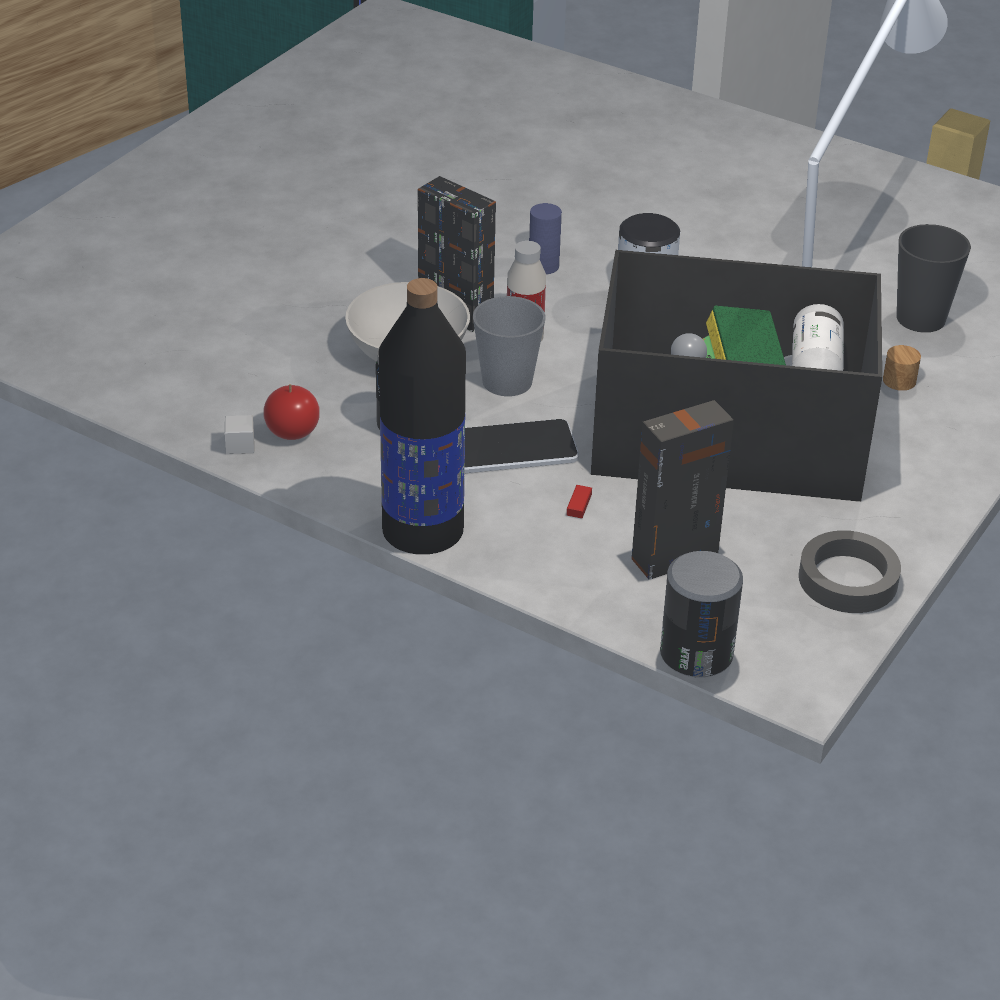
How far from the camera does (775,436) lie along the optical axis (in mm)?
2242

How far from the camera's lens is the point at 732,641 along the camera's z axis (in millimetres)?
2050

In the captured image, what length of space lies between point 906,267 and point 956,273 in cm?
6.0

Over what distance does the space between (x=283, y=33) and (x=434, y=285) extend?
6.889ft

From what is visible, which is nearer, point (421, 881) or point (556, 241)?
point (556, 241)

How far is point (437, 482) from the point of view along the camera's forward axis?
214.0 centimetres

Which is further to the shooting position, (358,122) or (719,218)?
(358,122)

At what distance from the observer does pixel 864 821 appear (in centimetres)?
302.5

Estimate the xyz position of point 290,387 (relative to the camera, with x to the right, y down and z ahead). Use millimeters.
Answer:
(-234, -126, 2315)

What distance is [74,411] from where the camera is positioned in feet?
7.808

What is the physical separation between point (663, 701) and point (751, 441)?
1.028 m

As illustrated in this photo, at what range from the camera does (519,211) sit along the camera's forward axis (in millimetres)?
2737

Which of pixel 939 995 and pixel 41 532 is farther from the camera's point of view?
pixel 41 532

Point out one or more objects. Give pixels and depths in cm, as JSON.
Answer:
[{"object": "cube", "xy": [239, 434], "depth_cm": 230.8}, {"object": "cylinder", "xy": [546, 234], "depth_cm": 258.4}]

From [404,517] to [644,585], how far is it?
0.262 metres

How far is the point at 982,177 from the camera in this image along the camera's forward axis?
4457 mm

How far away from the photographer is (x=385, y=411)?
6.900 ft

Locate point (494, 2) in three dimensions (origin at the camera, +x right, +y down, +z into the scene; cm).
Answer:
(-1.0, -88.3, 367.2)
